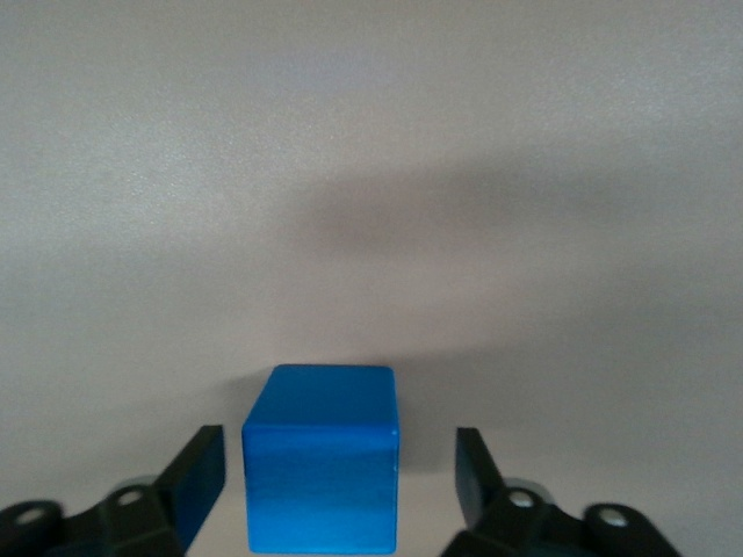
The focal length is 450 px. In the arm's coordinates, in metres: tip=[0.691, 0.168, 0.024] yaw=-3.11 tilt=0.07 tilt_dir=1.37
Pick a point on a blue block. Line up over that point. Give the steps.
Blue block: at (323, 470)
Where the gripper would land: (344, 443)
Error right in the picture ≈ -0.005 m
Error up in the picture ≈ 0.004 m
Picture right, in the arm's axes = (cos(yaw), sin(yaw)) = (cos(-3.11), sin(-3.11)) = (-1.000, -0.032)
Picture up, in the arm's axes = (-sin(yaw), cos(yaw)) = (0.032, -1.000)
Move = error right × picture right + error up × picture up = -0.005 × (-1.000, -0.032) + 0.004 × (0.032, -1.000) = (0.005, -0.004) m
Goal = tip + move = (0.691, 0.168) + (0.005, -0.004) = (0.696, 0.164) m
Length of the move = √(0.005² + (-0.004)²) = 0.006 m
Already lined up (within 0.02 m)? 0.006 < 0.02, so yes
